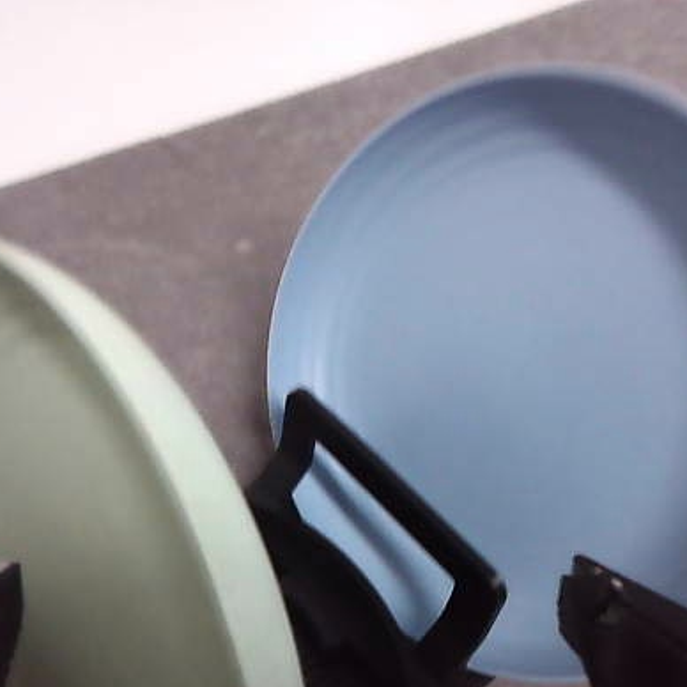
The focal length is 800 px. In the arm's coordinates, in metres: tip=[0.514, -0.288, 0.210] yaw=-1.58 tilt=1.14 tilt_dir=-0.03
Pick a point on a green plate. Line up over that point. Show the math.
Green plate: pixel (62, 539)
Going straight down, the gripper lands at: (300, 654)
Offset right in the picture: about -0.054 m
Offset up in the picture: about 0.051 m
Picture right, in the arm's axes = (cos(yaw), sin(yaw)) = (cos(-1.58), sin(-1.58)) = (-0.009, -1.000)
Picture up, in the arm's axes = (-sin(yaw), cos(yaw)) = (1.000, -0.009)
Move = offset right * picture right + offset up * picture up = -0.054 * (-0.009, -1.000) + 0.051 * (1.000, -0.009) = (0.051, 0.054) m
Target = tip + move = (0.514, -0.288) + (0.051, 0.054) = (0.565, -0.234) m
Distance to move = sqrt(0.051^2 + 0.054^2) = 0.074 m
Already lined up (within 0.02 m)? 0.074 >= 0.02, so no
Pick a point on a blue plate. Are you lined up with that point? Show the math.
Blue plate: pixel (567, 353)
Going straight down, the gripper lands at: (300, 654)
Offset right in the picture: about 0.093 m
Offset up in the picture: about 0.143 m
Picture right, in the arm's axes = (cos(yaw), sin(yaw)) = (cos(-1.58), sin(-1.58)) = (-0.009, -1.000)
Picture up, in the arm's axes = (-sin(yaw), cos(yaw)) = (1.000, -0.009)
Move = offset right * picture right + offset up * picture up = 0.093 * (-0.009, -1.000) + 0.143 * (1.000, -0.009) = (0.142, -0.094) m
Target = tip + move = (0.514, -0.288) + (0.142, -0.094) = (0.656, -0.382) m
Distance to move = sqrt(0.142^2 + (-0.094)^2) = 0.170 m
Lined up (within 0.02 m)? 0.170 >= 0.02, so no
